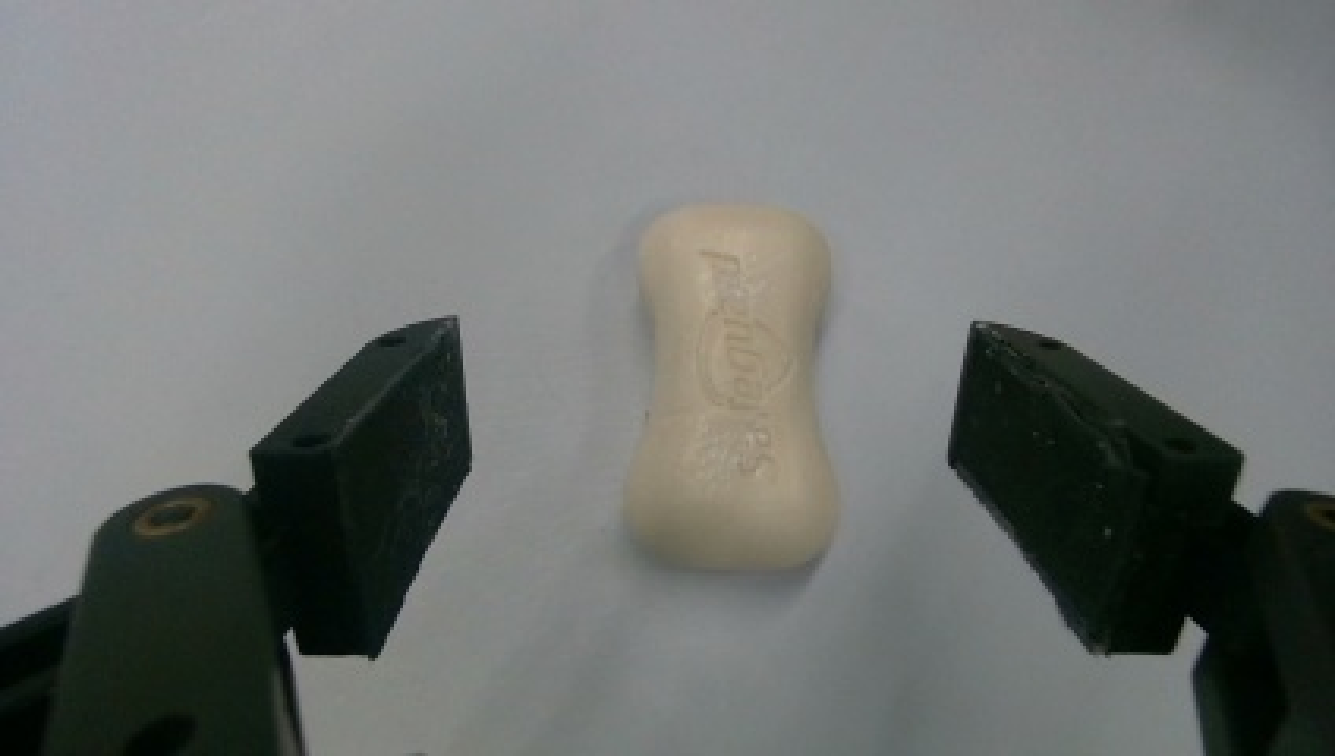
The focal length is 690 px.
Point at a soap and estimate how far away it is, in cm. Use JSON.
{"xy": [732, 389], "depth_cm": 15.9}
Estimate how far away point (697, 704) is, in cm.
16.9
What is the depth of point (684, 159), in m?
0.21
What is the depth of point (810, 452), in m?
0.16
